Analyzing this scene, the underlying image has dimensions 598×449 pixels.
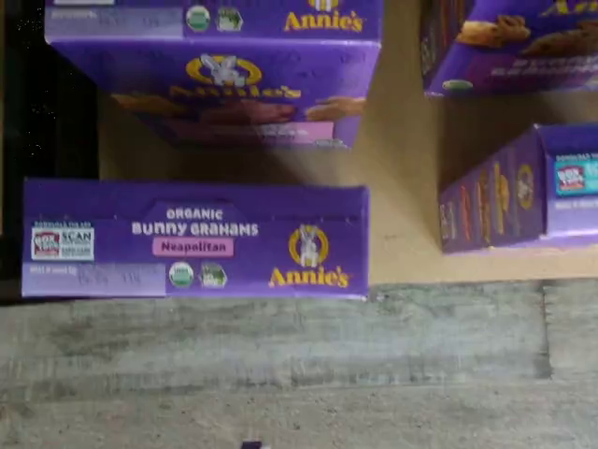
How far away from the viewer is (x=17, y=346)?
0.498m

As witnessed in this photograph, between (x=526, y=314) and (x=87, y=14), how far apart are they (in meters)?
0.405

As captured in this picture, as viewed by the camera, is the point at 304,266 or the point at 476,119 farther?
the point at 476,119

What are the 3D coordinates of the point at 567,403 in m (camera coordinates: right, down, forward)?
(0.216, 0.140, 0.471)

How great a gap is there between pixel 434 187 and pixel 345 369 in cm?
17.5

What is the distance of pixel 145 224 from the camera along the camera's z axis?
0.221 meters

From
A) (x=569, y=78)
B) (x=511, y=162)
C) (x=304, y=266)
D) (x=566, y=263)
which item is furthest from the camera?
(x=566, y=263)

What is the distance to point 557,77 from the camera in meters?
0.383

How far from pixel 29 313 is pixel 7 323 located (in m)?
0.021

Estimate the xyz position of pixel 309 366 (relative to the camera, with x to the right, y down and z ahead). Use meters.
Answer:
(0.002, 0.113, 0.485)

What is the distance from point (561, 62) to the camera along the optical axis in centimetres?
35.6

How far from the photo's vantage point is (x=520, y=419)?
0.472 metres

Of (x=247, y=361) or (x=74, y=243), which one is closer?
(x=74, y=243)

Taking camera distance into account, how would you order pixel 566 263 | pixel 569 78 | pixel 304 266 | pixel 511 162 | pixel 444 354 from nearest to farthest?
pixel 304 266
pixel 511 162
pixel 569 78
pixel 566 263
pixel 444 354

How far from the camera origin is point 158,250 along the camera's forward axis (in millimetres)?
221

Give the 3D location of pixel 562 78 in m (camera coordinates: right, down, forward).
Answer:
(0.173, -0.106, 0.385)

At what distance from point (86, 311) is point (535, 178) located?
1.327 feet

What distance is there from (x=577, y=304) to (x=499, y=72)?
221 millimetres

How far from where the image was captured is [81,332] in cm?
49.7

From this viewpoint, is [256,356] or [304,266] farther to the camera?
[256,356]

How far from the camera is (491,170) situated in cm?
28.5

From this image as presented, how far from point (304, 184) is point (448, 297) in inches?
6.50

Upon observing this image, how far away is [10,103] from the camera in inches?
14.71
